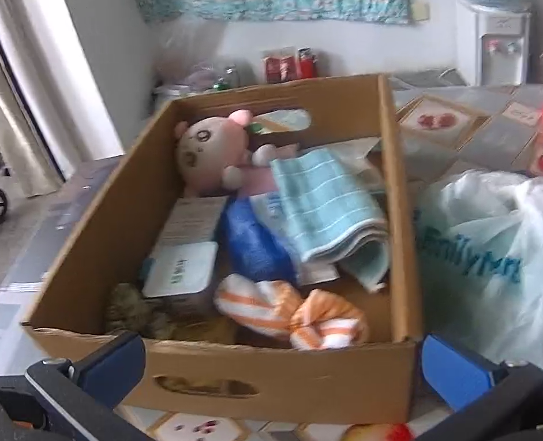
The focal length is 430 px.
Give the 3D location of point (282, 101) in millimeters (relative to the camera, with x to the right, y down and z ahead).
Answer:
(14, -153, 537)

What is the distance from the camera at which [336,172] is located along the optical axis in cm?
43.4

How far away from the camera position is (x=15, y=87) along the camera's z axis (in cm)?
148.7

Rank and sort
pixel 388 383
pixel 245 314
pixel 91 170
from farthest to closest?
1. pixel 91 170
2. pixel 245 314
3. pixel 388 383

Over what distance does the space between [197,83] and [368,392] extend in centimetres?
188.6

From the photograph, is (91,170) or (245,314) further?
(91,170)

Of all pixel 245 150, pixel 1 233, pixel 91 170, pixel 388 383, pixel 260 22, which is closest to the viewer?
pixel 388 383

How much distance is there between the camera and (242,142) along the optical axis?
0.522 metres

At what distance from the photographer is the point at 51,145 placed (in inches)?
65.07

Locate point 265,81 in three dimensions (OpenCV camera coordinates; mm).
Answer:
(-35, -701, 2074)

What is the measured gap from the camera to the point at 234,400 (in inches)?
11.34

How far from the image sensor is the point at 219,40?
6.400 feet

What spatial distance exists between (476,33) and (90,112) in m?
1.634

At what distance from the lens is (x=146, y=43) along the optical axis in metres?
1.916

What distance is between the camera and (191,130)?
523 millimetres

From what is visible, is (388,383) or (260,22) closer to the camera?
(388,383)

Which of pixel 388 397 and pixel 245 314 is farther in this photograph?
pixel 245 314

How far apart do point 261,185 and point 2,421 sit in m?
0.440

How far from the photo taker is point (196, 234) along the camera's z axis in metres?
0.469

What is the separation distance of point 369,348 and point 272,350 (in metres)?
0.055

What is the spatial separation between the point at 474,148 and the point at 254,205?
0.316 m

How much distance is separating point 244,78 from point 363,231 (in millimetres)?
1873

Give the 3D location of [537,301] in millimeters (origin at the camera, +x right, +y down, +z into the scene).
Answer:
(171, 51, 234)
